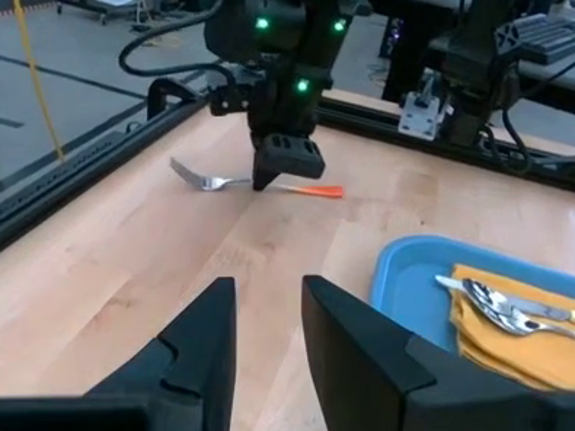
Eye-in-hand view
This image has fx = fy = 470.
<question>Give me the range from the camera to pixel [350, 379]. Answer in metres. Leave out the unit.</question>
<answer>0.079</answer>
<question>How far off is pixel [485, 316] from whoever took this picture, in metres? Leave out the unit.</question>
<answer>0.410</answer>
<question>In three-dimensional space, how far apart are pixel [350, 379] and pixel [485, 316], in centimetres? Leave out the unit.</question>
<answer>36.7</answer>
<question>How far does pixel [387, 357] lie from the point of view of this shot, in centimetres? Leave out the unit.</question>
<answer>7.0</answer>
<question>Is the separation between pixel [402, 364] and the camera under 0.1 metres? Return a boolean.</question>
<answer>true</answer>
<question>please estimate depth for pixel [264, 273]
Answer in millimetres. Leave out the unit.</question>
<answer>427</answer>
